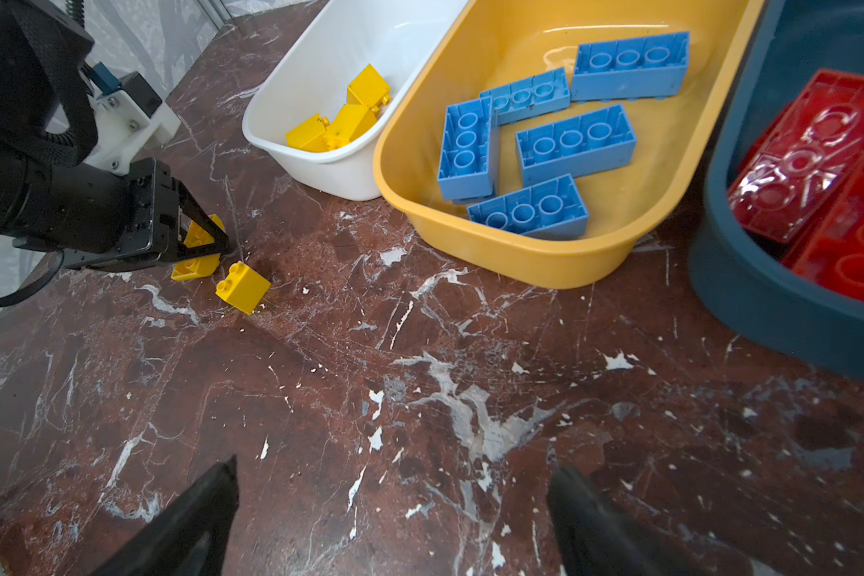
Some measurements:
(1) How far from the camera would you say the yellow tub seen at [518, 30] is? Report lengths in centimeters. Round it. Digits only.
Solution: 29
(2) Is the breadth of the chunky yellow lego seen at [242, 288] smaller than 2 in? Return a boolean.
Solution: true
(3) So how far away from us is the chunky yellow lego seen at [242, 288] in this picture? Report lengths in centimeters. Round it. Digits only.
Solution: 28
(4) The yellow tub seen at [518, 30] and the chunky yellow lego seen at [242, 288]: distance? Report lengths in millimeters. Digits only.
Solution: 309
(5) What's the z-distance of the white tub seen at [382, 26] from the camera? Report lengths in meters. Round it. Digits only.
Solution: 0.38
